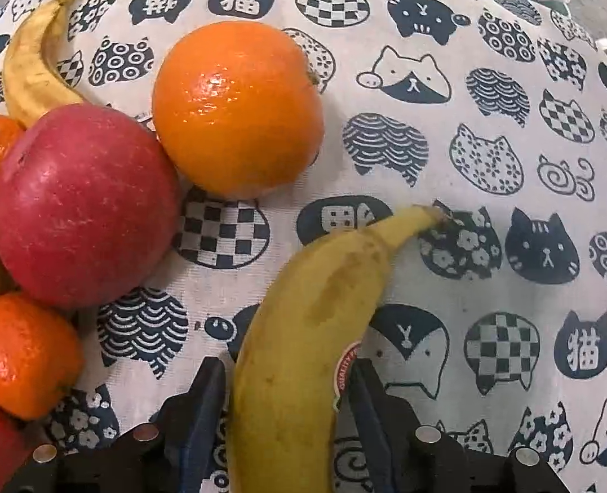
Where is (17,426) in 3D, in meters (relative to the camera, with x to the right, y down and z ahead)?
(-0.102, 0.061, 0.079)

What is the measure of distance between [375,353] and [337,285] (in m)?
0.040

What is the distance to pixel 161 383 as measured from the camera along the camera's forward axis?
114 millimetres

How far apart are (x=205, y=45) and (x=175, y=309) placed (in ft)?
0.312

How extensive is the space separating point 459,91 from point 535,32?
0.094 metres

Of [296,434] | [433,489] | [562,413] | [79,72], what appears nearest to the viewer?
[433,489]

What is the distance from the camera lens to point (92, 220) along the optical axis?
0.082 m

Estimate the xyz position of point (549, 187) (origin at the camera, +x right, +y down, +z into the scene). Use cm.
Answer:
(12.4, -3.3, 14.2)

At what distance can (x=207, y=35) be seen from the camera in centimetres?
9.5

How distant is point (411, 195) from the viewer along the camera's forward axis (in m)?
0.141

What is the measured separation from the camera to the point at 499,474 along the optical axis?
5.8cm

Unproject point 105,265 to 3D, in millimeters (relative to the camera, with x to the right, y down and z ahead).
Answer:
(-58, 4, 90)

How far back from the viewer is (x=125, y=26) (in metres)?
0.152

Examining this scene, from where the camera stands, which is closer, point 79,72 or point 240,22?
point 240,22

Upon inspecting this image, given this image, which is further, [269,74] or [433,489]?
[269,74]

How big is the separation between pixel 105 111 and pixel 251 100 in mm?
46

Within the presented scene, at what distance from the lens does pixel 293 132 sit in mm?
102

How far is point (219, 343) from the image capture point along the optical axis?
12.2 cm

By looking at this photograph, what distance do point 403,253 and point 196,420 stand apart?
9.7 centimetres

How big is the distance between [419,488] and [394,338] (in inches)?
2.72

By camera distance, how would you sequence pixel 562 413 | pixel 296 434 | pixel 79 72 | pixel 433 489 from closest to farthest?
pixel 433 489 < pixel 296 434 < pixel 562 413 < pixel 79 72

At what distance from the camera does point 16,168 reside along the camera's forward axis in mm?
79

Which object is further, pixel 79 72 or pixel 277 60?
pixel 79 72
